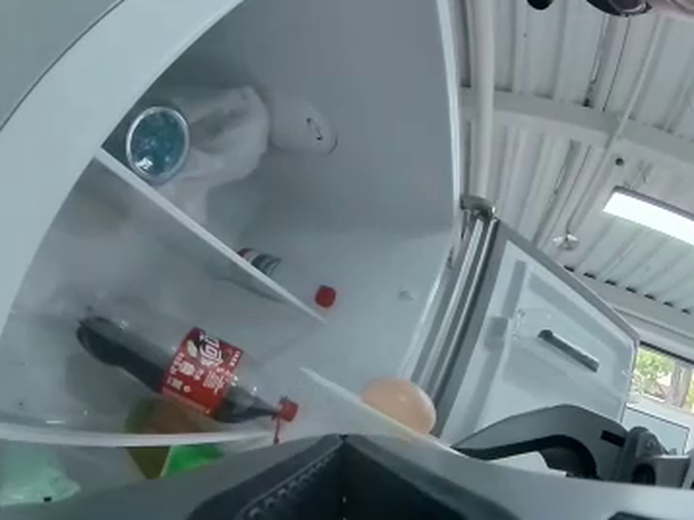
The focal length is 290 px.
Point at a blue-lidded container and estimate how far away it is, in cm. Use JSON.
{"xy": [161, 142], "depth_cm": 19.7}
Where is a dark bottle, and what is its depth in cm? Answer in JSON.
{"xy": [179, 375], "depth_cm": 32.3}
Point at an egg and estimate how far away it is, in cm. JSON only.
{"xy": [396, 406], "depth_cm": 18.8}
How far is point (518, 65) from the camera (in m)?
1.247
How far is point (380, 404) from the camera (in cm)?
18.9
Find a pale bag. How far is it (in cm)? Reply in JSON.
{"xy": [235, 129], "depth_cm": 30.6}
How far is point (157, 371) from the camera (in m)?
0.322
